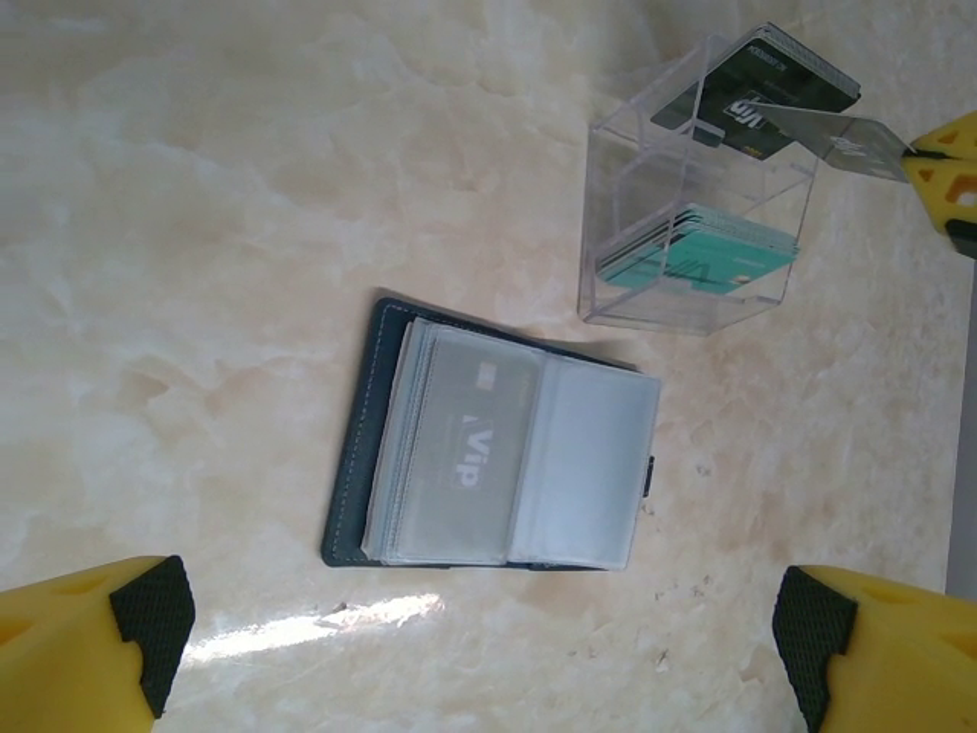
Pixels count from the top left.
How far do I shift left or right to line up with the card holder near <594, 466>?
=> right: 5.3cm
how far ahead of the gripper tips is the card holder near <594, 466> along its axis
=> about 16.6cm
